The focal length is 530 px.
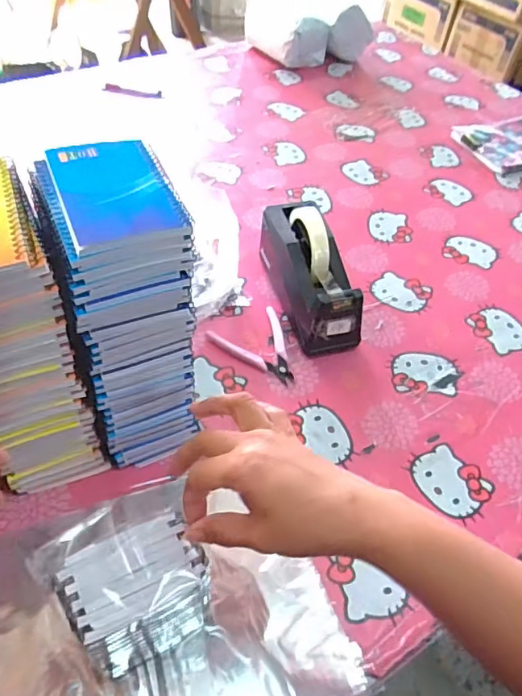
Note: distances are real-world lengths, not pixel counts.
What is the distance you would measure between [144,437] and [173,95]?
852 mm

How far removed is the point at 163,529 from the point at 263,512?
118mm

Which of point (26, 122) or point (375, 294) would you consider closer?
point (375, 294)

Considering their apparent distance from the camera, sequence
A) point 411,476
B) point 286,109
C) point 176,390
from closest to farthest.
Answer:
point 176,390
point 411,476
point 286,109

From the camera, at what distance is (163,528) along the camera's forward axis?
0.381 m

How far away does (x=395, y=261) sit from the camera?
2.658 feet

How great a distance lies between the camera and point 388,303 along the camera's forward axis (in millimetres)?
746

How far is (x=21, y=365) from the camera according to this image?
41.8 centimetres

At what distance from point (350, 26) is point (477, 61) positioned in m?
1.245

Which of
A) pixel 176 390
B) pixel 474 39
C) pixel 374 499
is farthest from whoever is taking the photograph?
pixel 474 39

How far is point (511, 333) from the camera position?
0.722m

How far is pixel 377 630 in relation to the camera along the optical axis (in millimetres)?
475

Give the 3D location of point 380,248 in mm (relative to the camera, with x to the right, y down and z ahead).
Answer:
(187, -156, 827)

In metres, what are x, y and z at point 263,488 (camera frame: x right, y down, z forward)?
(0.002, 0.079, 0.296)

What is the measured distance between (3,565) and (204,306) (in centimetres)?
34.6

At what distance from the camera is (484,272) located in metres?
0.809

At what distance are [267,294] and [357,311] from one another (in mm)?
153

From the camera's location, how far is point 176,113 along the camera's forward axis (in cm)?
106.4

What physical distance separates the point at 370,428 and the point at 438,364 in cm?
14.3

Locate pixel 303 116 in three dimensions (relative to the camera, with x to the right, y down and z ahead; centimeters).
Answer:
(8.7, -47.7, 109.0)

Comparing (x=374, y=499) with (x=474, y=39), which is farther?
(x=474, y=39)

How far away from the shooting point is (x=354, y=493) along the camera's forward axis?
0.298 m

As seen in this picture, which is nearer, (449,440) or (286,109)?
(449,440)
